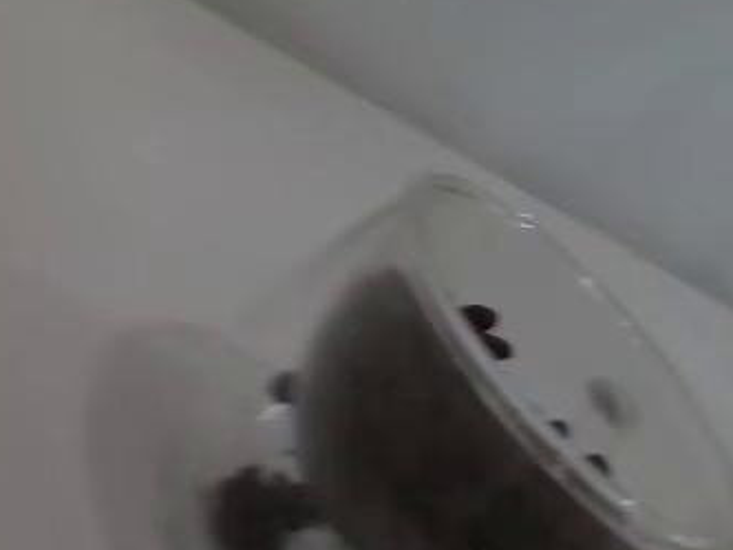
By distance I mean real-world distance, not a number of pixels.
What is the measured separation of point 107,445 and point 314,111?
233 mm

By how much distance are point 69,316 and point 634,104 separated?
0.381 meters

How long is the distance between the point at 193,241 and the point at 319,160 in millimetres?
112

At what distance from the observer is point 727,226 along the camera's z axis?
0.697 metres

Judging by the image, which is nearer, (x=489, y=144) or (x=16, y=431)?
(x=16, y=431)

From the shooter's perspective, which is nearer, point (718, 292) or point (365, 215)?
point (365, 215)

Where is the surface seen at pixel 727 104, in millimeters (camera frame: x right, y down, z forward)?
(168, -79, 629)

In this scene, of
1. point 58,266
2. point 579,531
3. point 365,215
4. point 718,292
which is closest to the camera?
point 579,531

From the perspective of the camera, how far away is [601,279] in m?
0.586

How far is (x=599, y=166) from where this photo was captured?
0.624m

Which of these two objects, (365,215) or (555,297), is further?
(365,215)

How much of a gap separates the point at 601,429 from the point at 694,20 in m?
0.358

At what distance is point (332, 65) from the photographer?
0.518m

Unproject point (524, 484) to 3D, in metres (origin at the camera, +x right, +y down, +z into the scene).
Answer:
(0.025, 0.033, 0.209)

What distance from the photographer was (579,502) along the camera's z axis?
20.9cm

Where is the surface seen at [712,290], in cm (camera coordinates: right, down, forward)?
(19.0, 0.8, 73.4)

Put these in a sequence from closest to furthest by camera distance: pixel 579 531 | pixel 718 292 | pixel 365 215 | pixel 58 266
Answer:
pixel 579 531 < pixel 58 266 < pixel 365 215 < pixel 718 292

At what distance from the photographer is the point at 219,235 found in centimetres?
35.4

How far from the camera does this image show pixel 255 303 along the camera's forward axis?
0.340 metres

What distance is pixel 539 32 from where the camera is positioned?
0.550 metres

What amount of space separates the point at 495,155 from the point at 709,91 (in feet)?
0.357

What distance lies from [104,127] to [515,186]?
0.900 ft

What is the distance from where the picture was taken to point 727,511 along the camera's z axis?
24.9 cm
